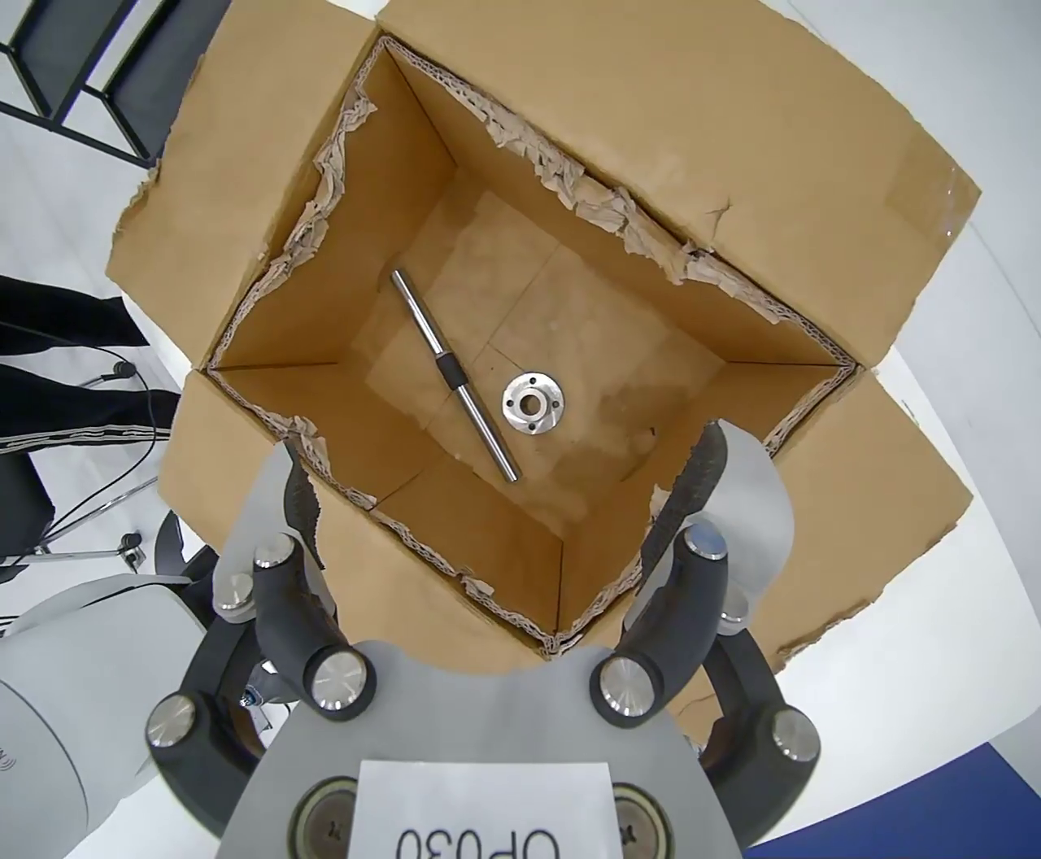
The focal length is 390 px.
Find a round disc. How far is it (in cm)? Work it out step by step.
Position in the image: (531, 405)
Endpoints: (511, 381), (556, 425)
Size in the image = √((556 - 511)² + (425 - 381)²) = 63 px
Real size ≈ 5.9 cm
Depth = focal length · real size / size in the image = 390 · 5.9 / 63 = 36.5 cm
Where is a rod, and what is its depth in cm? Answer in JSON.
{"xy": [454, 376], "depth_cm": 36.8}
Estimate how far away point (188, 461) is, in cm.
27.8
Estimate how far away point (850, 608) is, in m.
0.208
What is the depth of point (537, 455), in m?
0.376
